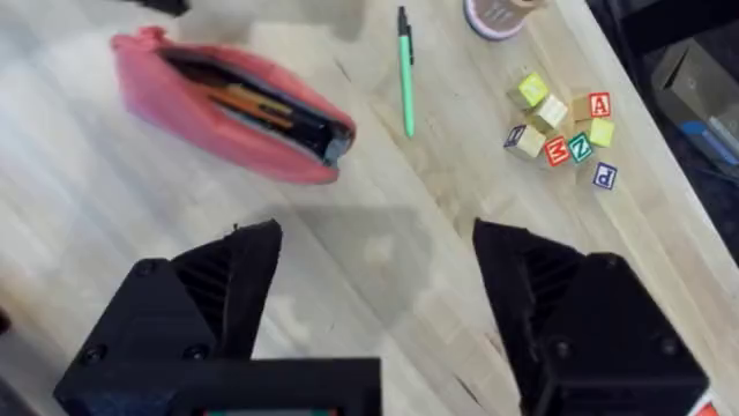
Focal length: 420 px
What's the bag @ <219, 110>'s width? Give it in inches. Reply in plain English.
About 3.9 inches.

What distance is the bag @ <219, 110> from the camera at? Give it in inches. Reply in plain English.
Somewhere near 14.3 inches.

